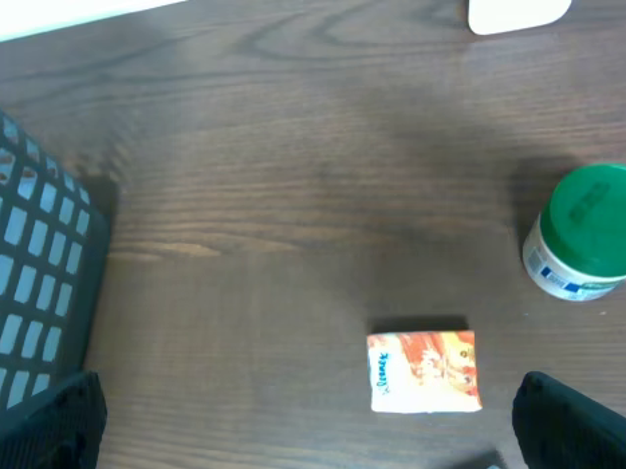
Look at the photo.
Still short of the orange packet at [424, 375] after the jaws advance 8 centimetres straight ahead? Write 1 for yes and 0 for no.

1

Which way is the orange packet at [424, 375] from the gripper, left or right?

right

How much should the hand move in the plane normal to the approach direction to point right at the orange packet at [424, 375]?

7.9 centimetres to the right, 13.5 centimetres down

